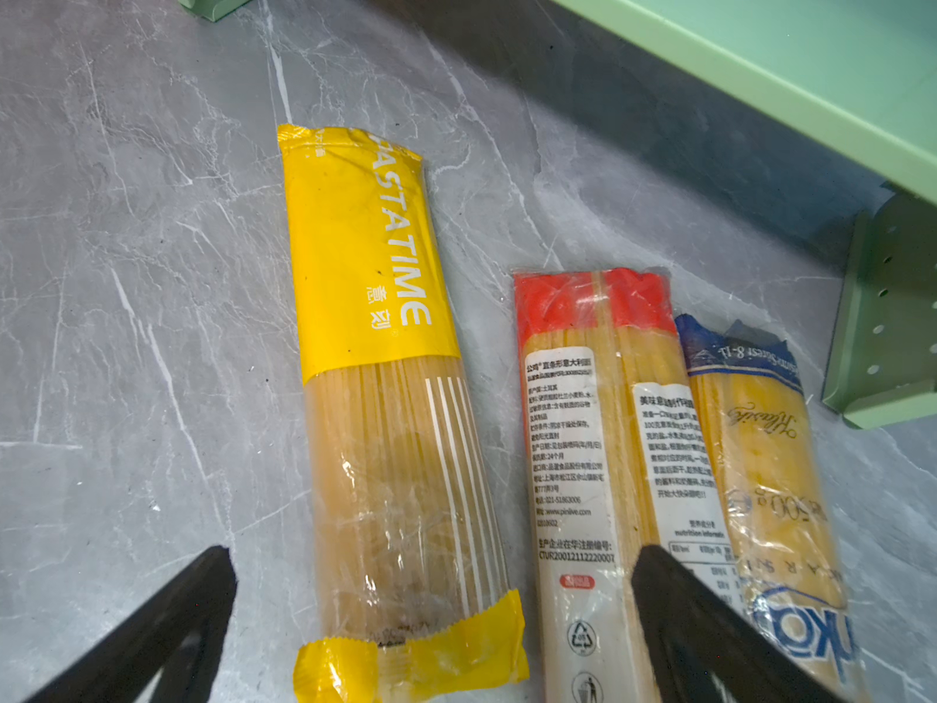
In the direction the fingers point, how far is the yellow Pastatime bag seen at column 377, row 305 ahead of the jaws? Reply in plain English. Still 118 millimeters.
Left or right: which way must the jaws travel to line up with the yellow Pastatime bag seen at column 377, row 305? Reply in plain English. I'm going with left.
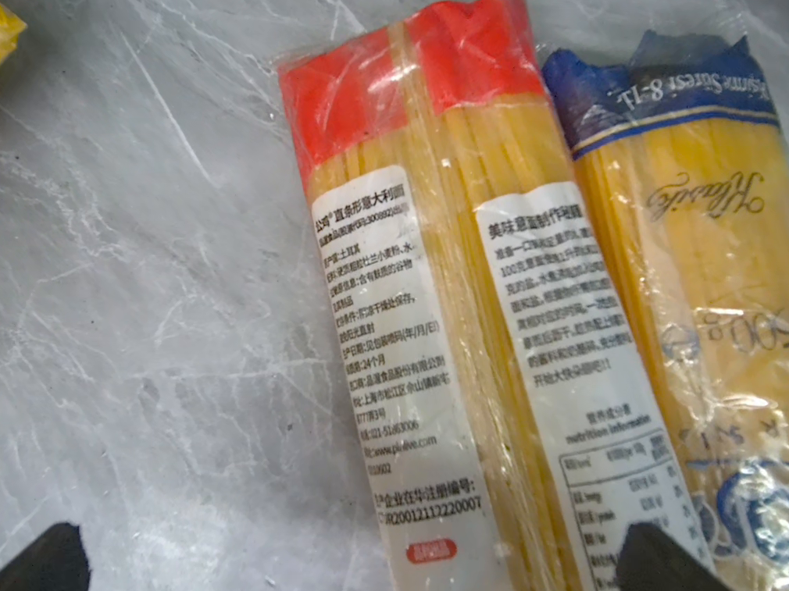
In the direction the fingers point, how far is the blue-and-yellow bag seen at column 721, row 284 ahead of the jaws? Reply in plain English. Still 61 millimeters.
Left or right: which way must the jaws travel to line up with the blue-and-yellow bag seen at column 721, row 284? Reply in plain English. I'm going with right.
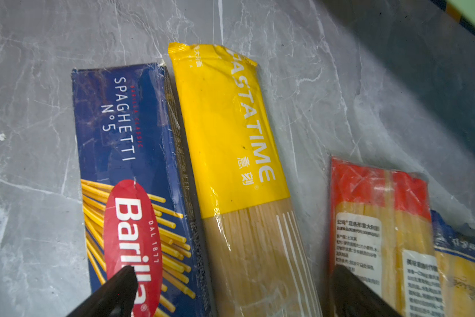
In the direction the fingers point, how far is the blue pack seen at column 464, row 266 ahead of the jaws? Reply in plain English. Still 43 millimeters.
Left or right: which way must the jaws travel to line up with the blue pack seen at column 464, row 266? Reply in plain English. I'm going with right.
